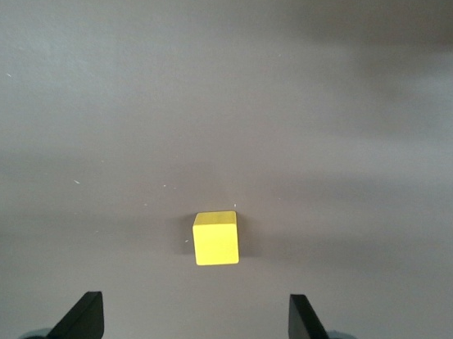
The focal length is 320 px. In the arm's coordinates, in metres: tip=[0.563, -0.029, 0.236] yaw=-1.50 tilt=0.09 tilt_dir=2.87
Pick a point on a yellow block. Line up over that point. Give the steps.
Yellow block: pixel (215, 232)
Where the gripper would land: (215, 196)
Error right in the picture ≈ 0.001 m
Error up in the picture ≈ -0.028 m
Picture right, in the arm's axes = (cos(yaw), sin(yaw)) = (cos(-1.50), sin(-1.50)) = (0.071, -0.997)
Picture up, in the arm's axes = (-sin(yaw), cos(yaw)) = (0.997, 0.071)
Move = error right × picture right + error up × picture up = 0.001 × (0.071, -0.997) + (-0.028) × (0.997, 0.071) = (-0.028, -0.003) m
Target = tip + move = (0.563, -0.029) + (-0.028, -0.003) = (0.535, -0.032) m
Distance to move = √((-0.028)² + (-0.003)²) = 0.028 m
Lined up before the move (within 0.02 m)? 0.028 ≥ 0.02, so no
